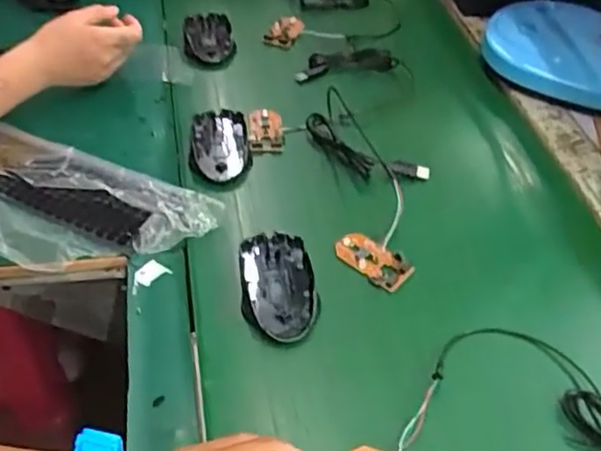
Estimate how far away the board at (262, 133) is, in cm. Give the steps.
Opposite edges: (265, 108), (265, 153)
True size ~ 5.0 cm
Size in pixels = 153 - 108 = 45 px
Focal length ~ 650 px
Depth = focal length * true size / size in pixels = 650 * 5.0 / 45 = 72.2 cm
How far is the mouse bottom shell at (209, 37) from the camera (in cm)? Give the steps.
Opposite edges: (209, 12), (209, 68)
True size ~ 7.5 cm
Size in pixels = 68 - 12 = 56 px
Depth = focal length * true size / size in pixels = 650 * 7.5 / 56 = 87.1 cm
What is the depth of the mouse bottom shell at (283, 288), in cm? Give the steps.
Opposite edges: (279, 232), (279, 345)
True size ~ 10.0 cm
Size in pixels = 345 - 232 = 113 px
Depth = focal length * true size / size in pixels = 650 * 10.0 / 113 = 57.5 cm
